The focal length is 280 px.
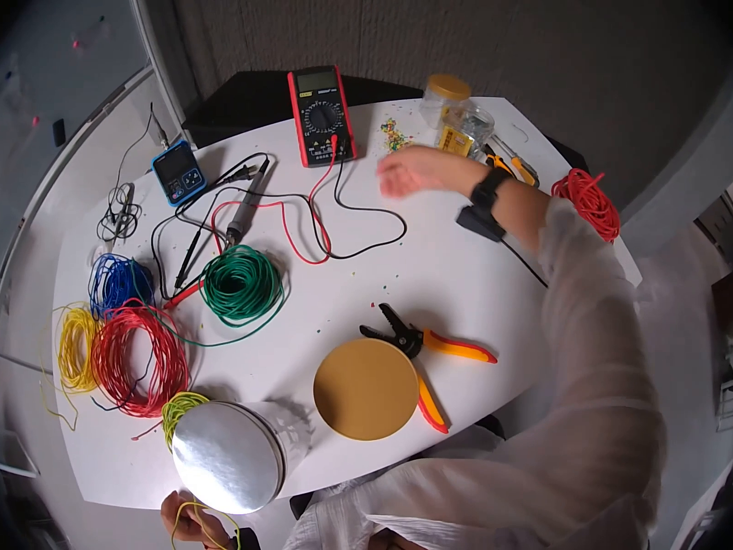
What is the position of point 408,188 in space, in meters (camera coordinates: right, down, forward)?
(0.064, -0.132, 0.410)

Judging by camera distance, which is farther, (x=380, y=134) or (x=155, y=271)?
(x=380, y=134)

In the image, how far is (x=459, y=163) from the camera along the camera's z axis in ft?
1.103

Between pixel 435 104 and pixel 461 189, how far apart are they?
252 mm

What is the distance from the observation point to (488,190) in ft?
0.982

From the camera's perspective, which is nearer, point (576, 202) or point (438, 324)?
point (438, 324)

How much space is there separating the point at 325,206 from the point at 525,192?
0.902 ft

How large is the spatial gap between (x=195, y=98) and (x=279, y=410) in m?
1.629

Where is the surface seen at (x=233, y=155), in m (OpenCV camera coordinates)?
(-0.243, -0.219, 0.440)

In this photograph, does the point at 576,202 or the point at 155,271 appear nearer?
the point at 155,271

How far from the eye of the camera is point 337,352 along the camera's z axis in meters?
0.218

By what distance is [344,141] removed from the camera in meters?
0.404

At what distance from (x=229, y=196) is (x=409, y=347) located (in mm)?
349

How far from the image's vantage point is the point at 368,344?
0.222m

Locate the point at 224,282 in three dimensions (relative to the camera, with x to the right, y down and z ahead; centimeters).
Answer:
(-18.6, 1.0, 33.6)

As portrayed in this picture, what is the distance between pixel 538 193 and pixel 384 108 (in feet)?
1.266

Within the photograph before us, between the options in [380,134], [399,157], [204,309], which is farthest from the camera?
[380,134]

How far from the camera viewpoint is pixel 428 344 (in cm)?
32.1

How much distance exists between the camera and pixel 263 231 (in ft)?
1.246

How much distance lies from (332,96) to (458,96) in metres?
0.241

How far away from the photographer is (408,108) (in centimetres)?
52.2

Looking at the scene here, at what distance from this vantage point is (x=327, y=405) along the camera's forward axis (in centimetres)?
20.1

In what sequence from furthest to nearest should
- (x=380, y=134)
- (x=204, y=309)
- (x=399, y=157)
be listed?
(x=380, y=134)
(x=399, y=157)
(x=204, y=309)
